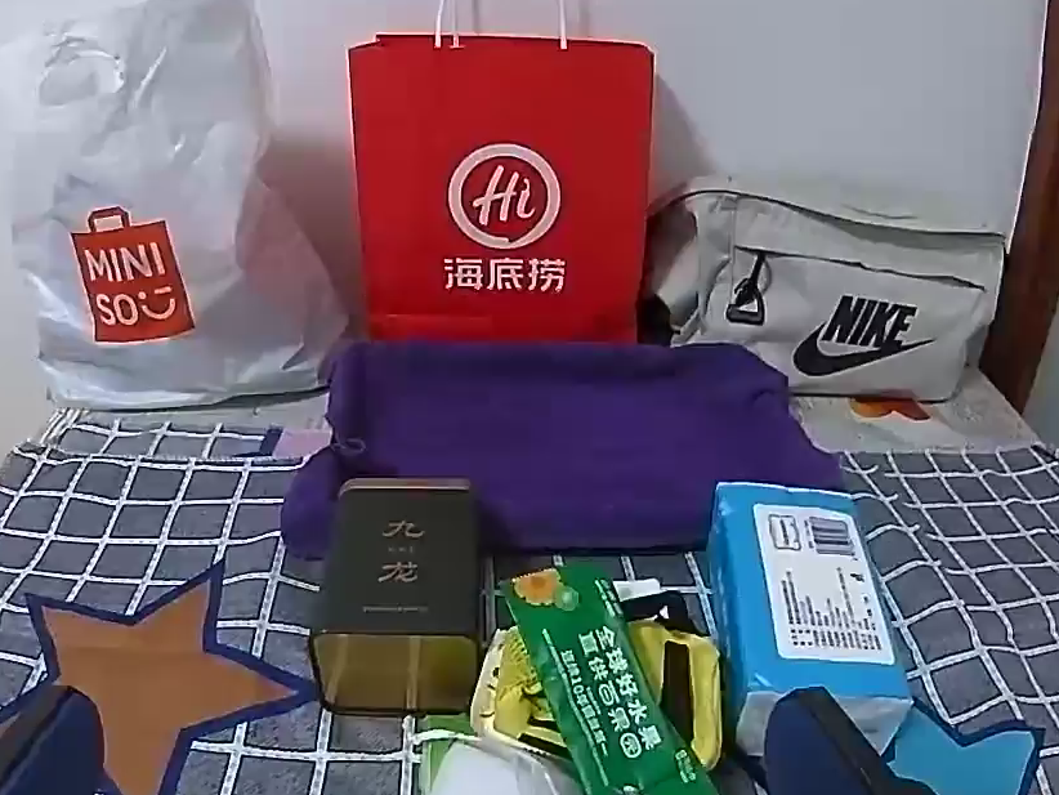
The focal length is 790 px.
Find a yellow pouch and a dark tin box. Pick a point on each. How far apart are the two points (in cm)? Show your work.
Yellow pouch: at (688, 669), depth ≈ 34.5 cm
Dark tin box: at (398, 592), depth ≈ 37.7 cm
Gap across the image ≈ 13.9 cm
Depth gap = 37.7 − 34.5 = 3.2 cm
Straight-line distance = √(gap across the image² + depth gap²) = √(13.9² + 3.2²) = 14.3 cm
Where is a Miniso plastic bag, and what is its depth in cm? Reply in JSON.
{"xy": [141, 205], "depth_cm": 49.8}
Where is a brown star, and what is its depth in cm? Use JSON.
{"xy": [153, 688], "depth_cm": 39.6}
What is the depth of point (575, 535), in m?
0.473
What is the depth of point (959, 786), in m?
0.325
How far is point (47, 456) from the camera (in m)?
0.562
